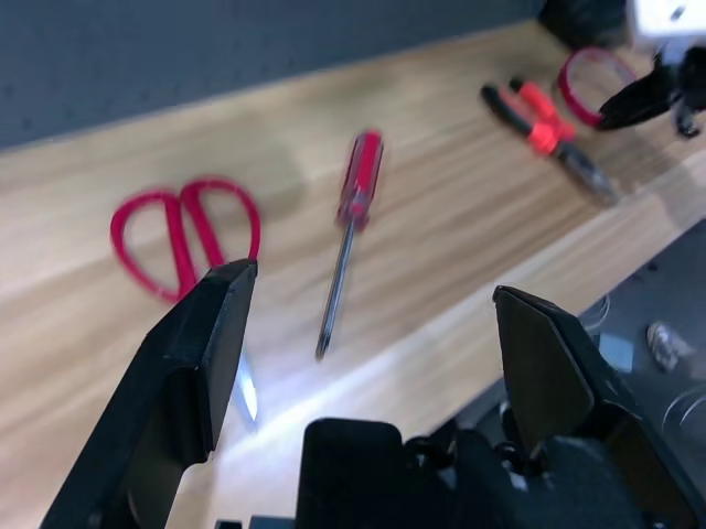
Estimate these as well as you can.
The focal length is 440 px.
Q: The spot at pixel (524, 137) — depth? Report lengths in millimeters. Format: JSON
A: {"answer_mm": 382}
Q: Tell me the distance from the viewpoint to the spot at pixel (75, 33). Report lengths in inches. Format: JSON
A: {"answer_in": 9.5}
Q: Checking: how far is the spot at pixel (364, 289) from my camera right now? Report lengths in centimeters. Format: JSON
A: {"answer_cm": 28.5}
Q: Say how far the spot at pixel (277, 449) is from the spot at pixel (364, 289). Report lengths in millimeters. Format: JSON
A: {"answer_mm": 111}
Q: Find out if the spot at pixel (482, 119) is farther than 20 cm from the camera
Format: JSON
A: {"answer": true}
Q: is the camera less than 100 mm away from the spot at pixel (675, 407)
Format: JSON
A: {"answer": false}
